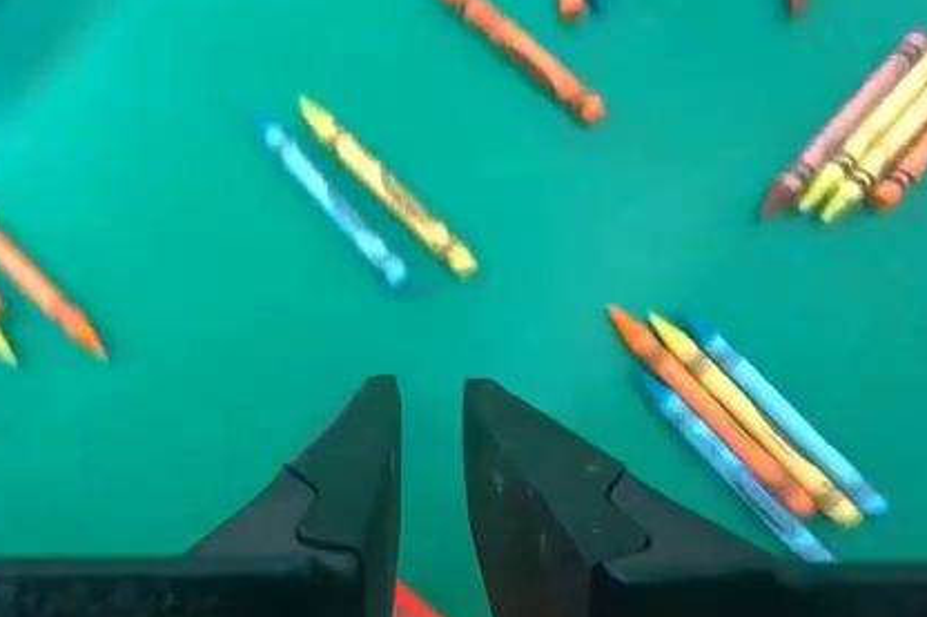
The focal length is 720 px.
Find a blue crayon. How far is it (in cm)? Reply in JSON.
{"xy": [765, 395], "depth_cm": 24.8}
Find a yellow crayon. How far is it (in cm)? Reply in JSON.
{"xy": [364, 165], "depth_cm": 27.5}
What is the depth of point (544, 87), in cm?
27.9
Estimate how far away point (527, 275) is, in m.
0.269
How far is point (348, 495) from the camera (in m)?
0.068
